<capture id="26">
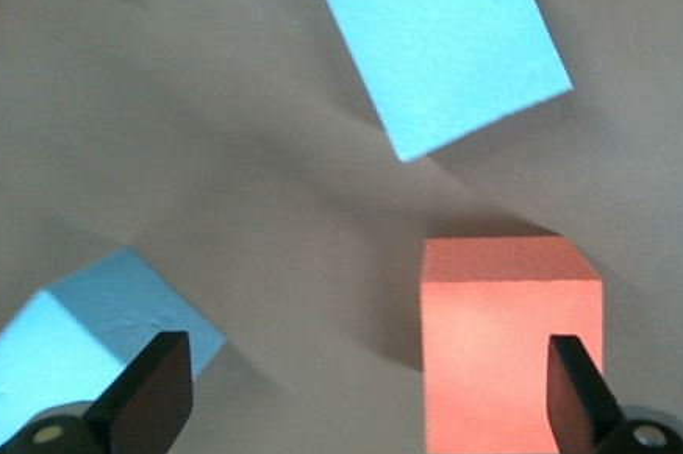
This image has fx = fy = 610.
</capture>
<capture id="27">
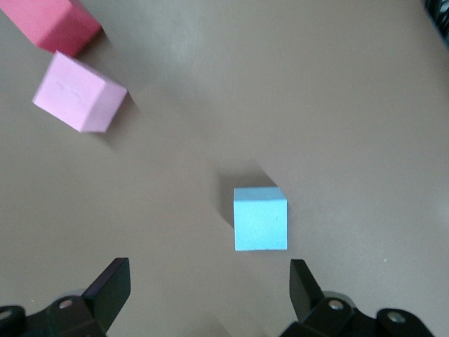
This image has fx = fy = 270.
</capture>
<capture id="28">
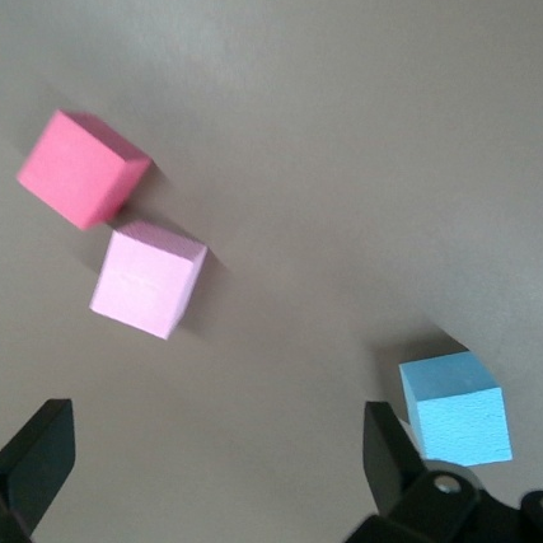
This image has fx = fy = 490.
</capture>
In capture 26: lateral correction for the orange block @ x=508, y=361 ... 4 centimeters right
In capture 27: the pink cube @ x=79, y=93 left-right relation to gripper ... left
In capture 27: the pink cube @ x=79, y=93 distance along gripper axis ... 14 centimeters
